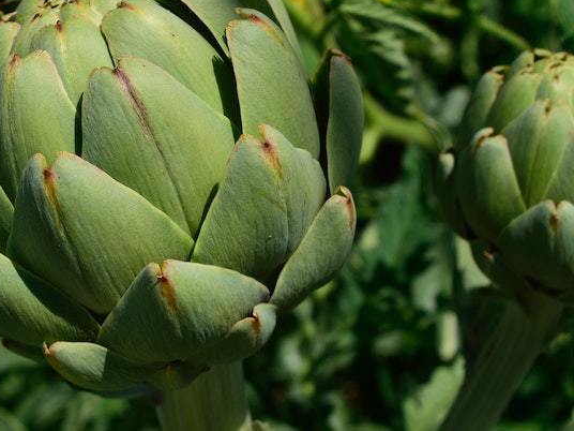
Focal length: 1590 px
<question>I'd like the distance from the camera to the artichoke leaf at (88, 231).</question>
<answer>13.6 inches, roughly.</answer>
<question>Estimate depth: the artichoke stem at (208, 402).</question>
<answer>Roughly 15.3 inches from the viewpoint.</answer>
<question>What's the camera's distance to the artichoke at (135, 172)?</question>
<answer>The camera is 13.8 inches from the artichoke at (135, 172).</answer>
